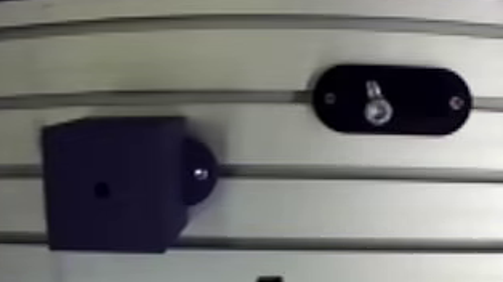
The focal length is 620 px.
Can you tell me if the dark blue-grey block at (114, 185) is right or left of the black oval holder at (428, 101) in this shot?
left

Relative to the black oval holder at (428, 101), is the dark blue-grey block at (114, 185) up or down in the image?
down

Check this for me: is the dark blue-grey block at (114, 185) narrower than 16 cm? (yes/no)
yes

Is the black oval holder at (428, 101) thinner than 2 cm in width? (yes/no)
no

